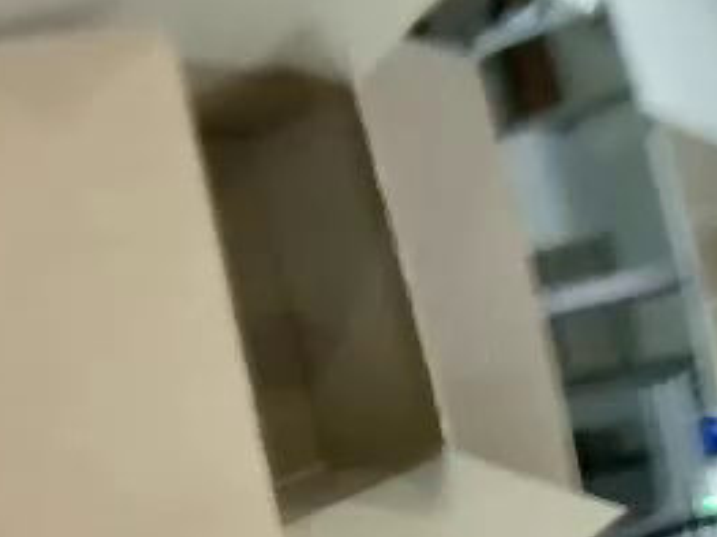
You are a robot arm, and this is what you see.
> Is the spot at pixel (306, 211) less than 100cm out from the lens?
yes
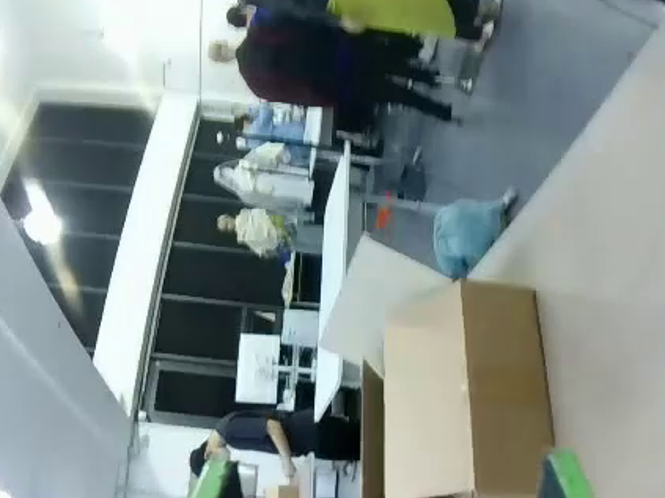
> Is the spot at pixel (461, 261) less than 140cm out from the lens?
no
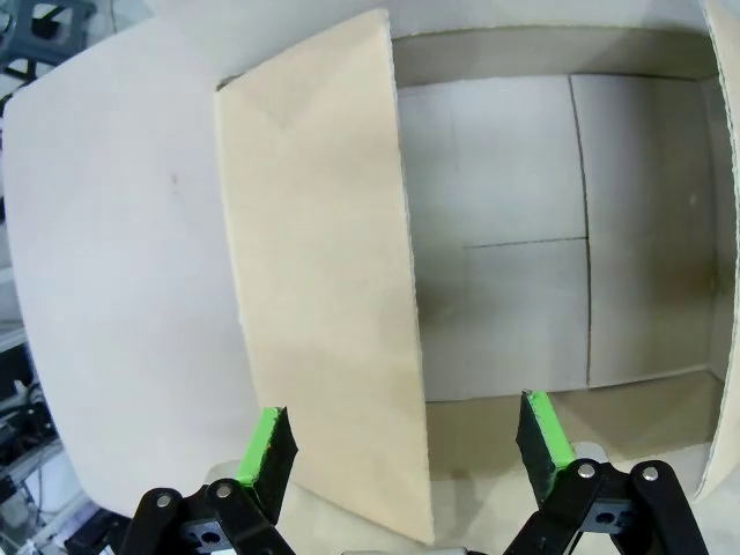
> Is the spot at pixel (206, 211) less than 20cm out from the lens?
no
